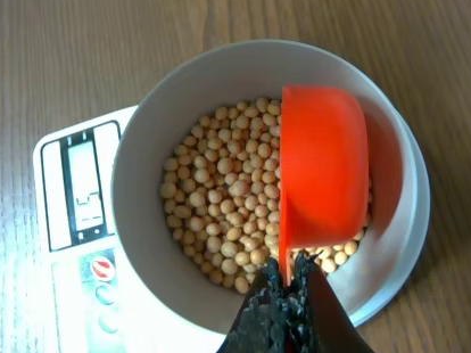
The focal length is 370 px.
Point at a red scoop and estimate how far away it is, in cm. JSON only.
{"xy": [323, 138], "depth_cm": 12.3}
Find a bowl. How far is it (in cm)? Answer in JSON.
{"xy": [242, 71], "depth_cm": 17.0}
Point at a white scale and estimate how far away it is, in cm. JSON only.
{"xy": [114, 331], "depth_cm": 19.5}
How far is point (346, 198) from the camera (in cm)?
12.2
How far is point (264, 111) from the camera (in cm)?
18.6
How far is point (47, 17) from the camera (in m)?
0.268
